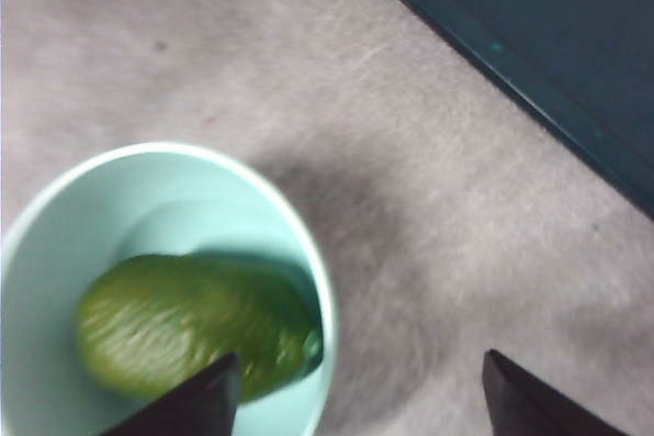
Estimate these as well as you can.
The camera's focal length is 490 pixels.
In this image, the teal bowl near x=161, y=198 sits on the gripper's left.
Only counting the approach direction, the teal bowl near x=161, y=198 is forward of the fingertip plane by 7.2 cm.
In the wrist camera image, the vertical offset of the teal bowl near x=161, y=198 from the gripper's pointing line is 2.4 cm up.
